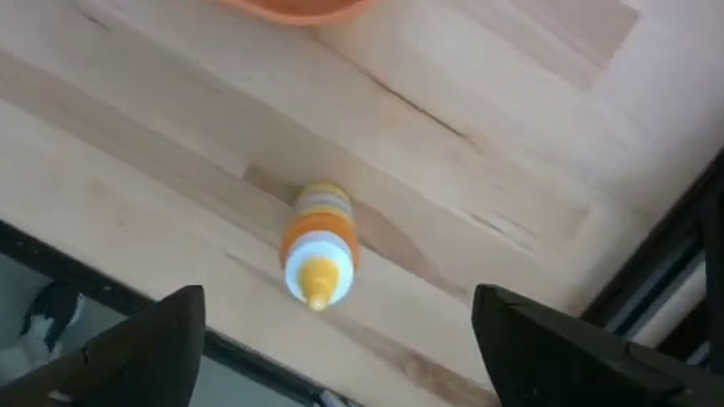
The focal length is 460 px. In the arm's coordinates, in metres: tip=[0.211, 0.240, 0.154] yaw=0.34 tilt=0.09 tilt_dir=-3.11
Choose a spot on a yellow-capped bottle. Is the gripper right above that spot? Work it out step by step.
Yellow-capped bottle: pixel (319, 247)
Where the gripper would land: (350, 172)
Error right in the picture ~ -0.011 m
Error up in the picture ~ -0.010 m
Picture right, in the arm's axes = (cos(yaw), sin(yaw)) = (cos(0.34), sin(0.34)) = (0.943, 0.333)
Picture up, in the arm's axes = (-sin(yaw), cos(yaw)) = (-0.333, 0.943)
Move = error right * picture right + error up * picture up = -0.011 * (0.943, 0.333) + (-0.010) * (-0.333, 0.943) = (-0.007, -0.013) m
Target = tip + move = (0.211, 0.240) + (-0.007, -0.013) = (0.204, 0.227) m
Length of the move = sqrt((-0.007)**2 + (-0.013)**2) = 0.015 m
Lined up (within 0.02 m)? 0.015 < 0.02, so yes
